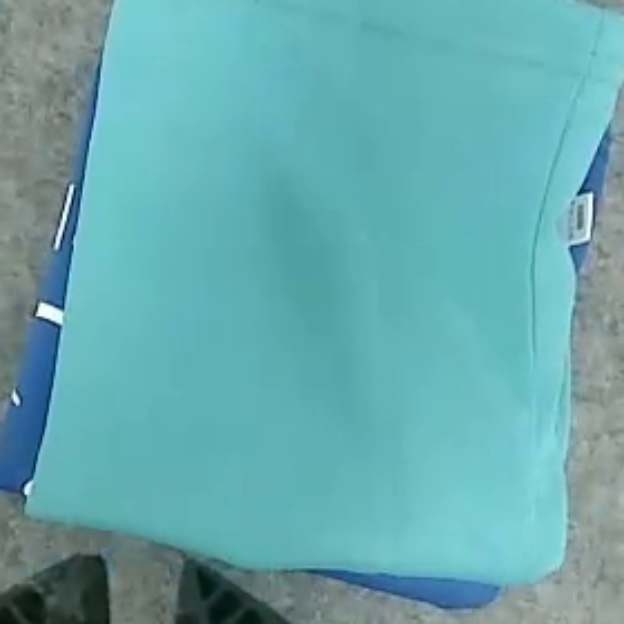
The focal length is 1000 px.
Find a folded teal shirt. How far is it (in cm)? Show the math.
Position in the image: (330, 246)
Endpoints: (65, 194), (572, 326)
Apparent span = √((572 - 65)² + (326 - 194)²) = 524 px
Actual span ≈ 14.3 cm
Distance = focal length · actual span / apparent span = 1000 · 14.3 / 524 = 27.3 cm
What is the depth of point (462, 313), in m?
0.269
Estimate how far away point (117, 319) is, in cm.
26.9
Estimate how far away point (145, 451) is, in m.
0.266
